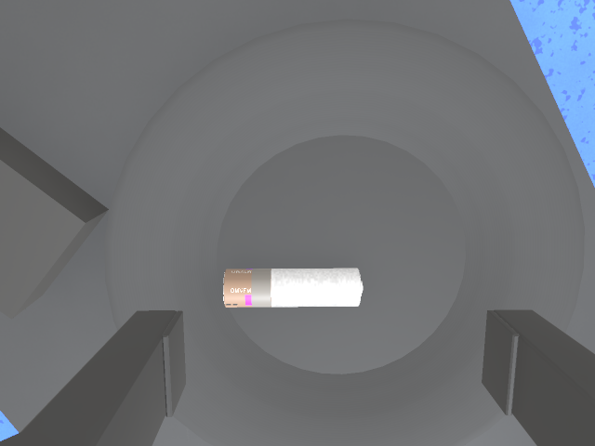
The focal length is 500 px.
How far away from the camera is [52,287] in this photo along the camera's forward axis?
0.196m

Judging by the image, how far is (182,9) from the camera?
0.571 ft

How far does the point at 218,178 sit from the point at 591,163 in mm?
143

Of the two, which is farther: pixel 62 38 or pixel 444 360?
pixel 444 360

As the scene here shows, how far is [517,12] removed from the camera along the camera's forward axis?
6.99 inches

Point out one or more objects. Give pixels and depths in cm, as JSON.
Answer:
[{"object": "battery", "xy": [292, 287], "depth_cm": 17.9}]

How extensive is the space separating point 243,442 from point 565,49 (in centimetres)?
19.1

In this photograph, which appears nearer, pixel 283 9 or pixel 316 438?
pixel 283 9

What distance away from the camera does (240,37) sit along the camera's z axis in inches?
6.95

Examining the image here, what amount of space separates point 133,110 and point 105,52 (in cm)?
2.2

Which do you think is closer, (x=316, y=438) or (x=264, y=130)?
(x=264, y=130)

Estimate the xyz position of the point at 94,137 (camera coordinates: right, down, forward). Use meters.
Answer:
(-0.075, -0.032, 0.183)

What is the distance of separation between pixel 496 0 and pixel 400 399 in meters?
0.154

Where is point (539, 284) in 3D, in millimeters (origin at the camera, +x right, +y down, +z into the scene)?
(90, 23, 184)

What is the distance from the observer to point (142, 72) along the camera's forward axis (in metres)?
0.178

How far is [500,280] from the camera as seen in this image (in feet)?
0.621

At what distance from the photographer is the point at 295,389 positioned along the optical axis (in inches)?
7.88

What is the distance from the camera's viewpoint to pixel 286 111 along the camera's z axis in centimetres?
17.3
